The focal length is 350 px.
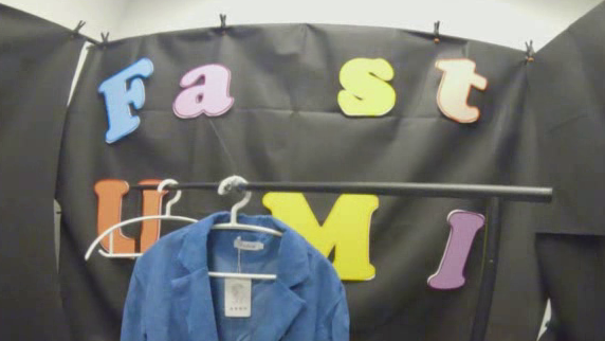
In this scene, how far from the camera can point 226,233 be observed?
59.4 centimetres

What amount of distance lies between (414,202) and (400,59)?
58.4 centimetres

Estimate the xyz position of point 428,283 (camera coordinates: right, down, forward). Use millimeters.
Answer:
(402, 396, 963)

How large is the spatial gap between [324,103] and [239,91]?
29.3 cm

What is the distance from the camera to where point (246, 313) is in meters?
0.574

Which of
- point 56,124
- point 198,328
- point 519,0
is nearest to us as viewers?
point 198,328

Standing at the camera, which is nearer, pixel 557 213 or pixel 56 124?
pixel 557 213

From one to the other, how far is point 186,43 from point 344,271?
1.104 metres

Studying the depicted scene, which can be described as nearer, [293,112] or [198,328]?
[198,328]

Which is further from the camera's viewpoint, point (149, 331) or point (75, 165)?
point (75, 165)

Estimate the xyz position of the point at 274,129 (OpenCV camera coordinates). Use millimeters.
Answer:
(-92, -153, 1101)

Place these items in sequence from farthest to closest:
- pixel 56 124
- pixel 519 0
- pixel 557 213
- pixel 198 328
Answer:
pixel 519 0 → pixel 56 124 → pixel 557 213 → pixel 198 328

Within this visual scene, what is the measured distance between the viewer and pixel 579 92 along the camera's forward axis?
0.771 metres

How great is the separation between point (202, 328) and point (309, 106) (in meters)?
0.847

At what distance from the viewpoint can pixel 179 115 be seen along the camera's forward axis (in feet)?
3.682

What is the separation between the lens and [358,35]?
1164 mm

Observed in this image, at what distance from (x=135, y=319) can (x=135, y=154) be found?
0.735 metres

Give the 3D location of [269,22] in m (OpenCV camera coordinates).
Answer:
(-0.136, -0.659, 1.209)

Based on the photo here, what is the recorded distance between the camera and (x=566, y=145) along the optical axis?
32.01 inches

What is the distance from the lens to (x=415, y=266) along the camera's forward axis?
97.2cm

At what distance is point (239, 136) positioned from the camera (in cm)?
109.8

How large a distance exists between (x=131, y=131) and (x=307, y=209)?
2.325ft

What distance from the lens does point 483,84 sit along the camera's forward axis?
1.063 metres
